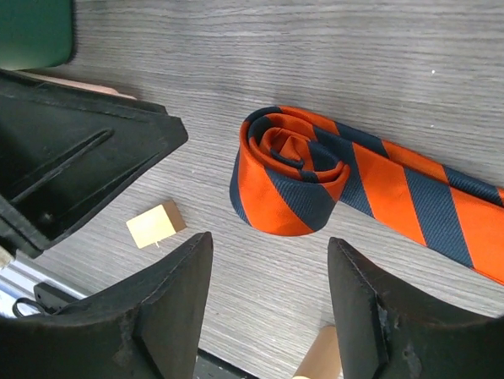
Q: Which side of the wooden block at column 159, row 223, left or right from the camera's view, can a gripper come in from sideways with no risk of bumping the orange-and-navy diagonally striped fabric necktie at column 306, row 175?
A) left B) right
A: A) left
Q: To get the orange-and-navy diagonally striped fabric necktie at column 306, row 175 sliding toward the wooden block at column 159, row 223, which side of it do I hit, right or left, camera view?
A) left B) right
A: B) right
